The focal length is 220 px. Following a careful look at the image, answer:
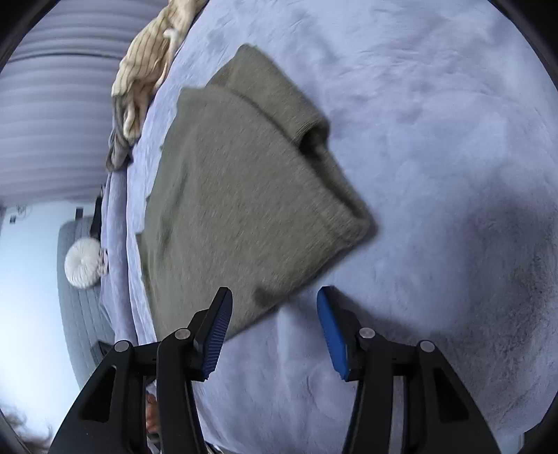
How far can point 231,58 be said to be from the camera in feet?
0.487

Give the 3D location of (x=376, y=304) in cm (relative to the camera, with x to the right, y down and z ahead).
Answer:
(4.4, 2.9, 8.2)

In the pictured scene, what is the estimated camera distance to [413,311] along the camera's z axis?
0.229 ft

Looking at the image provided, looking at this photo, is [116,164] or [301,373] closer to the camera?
[301,373]

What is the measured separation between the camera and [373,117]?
2.98 inches

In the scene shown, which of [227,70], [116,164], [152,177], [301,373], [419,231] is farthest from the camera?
[116,164]

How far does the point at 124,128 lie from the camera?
15.29 inches

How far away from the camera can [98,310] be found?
1.026 meters

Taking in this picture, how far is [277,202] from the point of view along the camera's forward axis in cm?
12.1

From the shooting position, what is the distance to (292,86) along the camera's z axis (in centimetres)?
10.9

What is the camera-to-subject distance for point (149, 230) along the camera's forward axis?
323 millimetres

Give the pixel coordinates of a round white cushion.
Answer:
(83, 263)

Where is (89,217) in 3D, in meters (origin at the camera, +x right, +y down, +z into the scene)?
(-1.620, -0.188, 1.365)

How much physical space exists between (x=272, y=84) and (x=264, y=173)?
0.066 metres

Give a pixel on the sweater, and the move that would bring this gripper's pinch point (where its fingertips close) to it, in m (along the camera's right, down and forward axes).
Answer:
[237,182], offset (-0.027, -0.076, 0.016)

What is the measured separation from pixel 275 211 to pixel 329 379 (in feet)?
0.331

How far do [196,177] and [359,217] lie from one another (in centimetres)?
15.5

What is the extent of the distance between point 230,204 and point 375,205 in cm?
10.2

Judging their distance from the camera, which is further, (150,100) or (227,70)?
(150,100)
